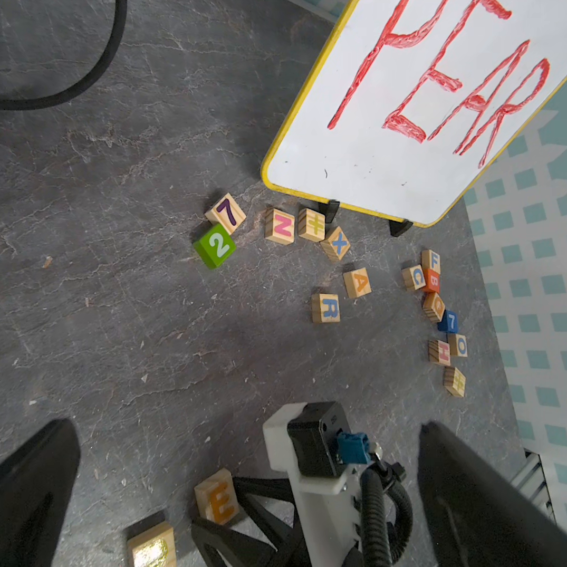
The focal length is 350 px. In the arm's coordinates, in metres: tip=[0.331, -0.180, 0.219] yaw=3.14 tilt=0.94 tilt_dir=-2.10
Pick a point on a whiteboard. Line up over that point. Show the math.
Whiteboard: at (463, 34)
Going straight down, the gripper lands at: (83, 391)
Offset right in the picture ≈ 0.260 m
Offset up in the picture ≈ 0.293 m
Picture right, in the arm's axes = (cos(yaw), sin(yaw)) = (cos(3.14), sin(3.14)) = (-1.000, 0.002)
Picture up, in the arm's axes = (-sin(yaw), cos(yaw)) = (-0.002, -1.000)
Move = offset right × picture right + offset up × picture up = 0.260 × (-1.000, 0.002) + 0.293 × (-0.002, -1.000) = (-0.261, -0.292) m
Goal = tip + move = (0.331, -0.180) + (-0.261, -0.292) = (0.070, -0.472) m
Length of the move = √((-0.261)² + (-0.292)²) = 0.392 m
Lined up before moving (within 0.02 m)? 0.392 ≥ 0.02, so no
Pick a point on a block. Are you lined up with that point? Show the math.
Block: at (213, 493)
Going straight down, the gripper lands at: (83, 391)
Offset right in the picture ≈ 0.103 m
Offset up in the picture ≈ -0.076 m
Picture right, in the arm's axes = (cos(yaw), sin(yaw)) = (cos(3.14), sin(3.14)) = (-1.000, 0.002)
Picture up, in the arm's axes = (-sin(yaw), cos(yaw)) = (-0.002, -1.000)
Move = offset right × picture right + offset up × picture up = 0.103 × (-1.000, 0.002) + (-0.076) × (-0.002, -1.000) = (-0.103, 0.076) m
Goal = tip + move = (0.331, -0.180) + (-0.103, 0.076) = (0.228, -0.104) m
Length of the move = √((-0.103)² + 0.076²) = 0.128 m
Lined up (within 0.02 m)? 0.128 ≥ 0.02, so no
